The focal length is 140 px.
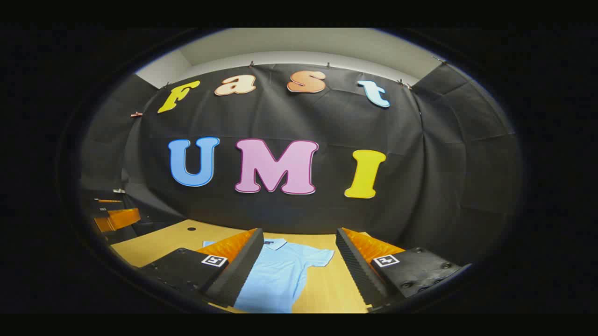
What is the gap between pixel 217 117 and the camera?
20.84 inches

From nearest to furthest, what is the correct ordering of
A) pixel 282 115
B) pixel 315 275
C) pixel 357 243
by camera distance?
pixel 357 243, pixel 315 275, pixel 282 115

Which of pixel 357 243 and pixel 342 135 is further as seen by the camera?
pixel 342 135

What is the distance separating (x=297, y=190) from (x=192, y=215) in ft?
2.276

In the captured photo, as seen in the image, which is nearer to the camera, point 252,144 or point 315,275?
point 315,275

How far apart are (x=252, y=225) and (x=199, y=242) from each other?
341 mm

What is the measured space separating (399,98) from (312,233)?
3.523 ft

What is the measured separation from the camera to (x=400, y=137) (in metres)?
0.587

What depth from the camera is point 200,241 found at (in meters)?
0.521

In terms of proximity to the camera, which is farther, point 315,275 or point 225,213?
point 225,213

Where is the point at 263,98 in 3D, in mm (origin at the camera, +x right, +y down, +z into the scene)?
(-161, -414, 520)

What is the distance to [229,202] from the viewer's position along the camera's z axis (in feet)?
2.180

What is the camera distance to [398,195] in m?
0.660

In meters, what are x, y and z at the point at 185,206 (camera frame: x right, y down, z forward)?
(-0.696, 0.189, 0.622)

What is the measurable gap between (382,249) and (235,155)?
2.149ft

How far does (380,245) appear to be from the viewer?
91 millimetres

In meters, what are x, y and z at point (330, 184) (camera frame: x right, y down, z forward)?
(0.145, 0.026, 0.661)

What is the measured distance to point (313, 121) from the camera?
22.21 inches

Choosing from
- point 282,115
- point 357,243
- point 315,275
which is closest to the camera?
point 357,243

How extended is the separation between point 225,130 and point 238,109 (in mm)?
128

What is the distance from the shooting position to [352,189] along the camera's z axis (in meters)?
0.670

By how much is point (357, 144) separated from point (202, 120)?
797 millimetres

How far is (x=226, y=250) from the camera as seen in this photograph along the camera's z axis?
88 millimetres
